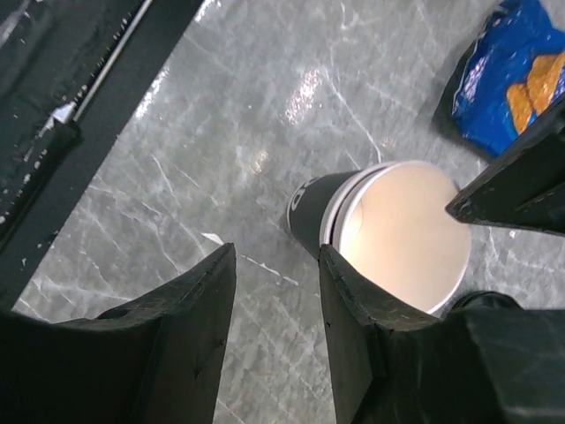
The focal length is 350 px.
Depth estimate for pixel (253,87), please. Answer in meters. 0.324 m.
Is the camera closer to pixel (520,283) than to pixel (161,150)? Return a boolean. False
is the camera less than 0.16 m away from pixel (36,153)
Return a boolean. False
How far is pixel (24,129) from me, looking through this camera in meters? 0.274 m.
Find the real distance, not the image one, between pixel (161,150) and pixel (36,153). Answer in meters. 0.097 m.
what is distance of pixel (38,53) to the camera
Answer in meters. 0.271 m.
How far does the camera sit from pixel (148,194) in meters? 0.307 m.
